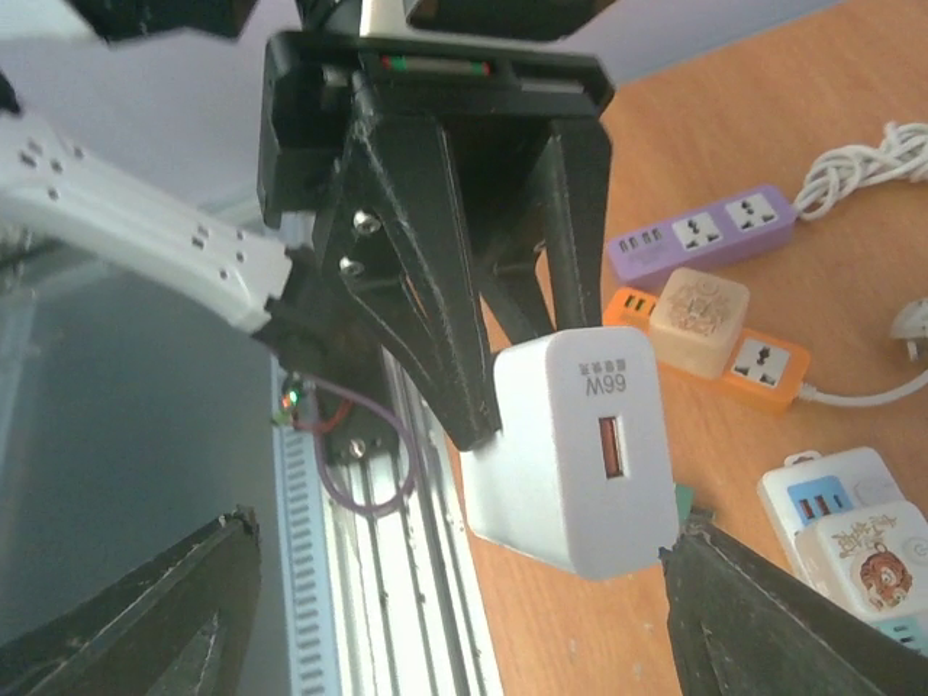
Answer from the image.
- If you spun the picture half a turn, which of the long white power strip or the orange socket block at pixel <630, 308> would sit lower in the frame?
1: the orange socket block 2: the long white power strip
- 1
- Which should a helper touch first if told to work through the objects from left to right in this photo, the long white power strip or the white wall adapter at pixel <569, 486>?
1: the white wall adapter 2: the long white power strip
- 1
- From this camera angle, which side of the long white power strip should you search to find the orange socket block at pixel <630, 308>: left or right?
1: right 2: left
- 2
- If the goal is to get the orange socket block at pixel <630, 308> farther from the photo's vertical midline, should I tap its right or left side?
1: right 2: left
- 2
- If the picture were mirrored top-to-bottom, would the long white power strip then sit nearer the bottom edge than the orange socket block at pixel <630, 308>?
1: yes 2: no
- 2
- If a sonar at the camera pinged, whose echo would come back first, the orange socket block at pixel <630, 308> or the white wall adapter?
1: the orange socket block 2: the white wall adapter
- 2
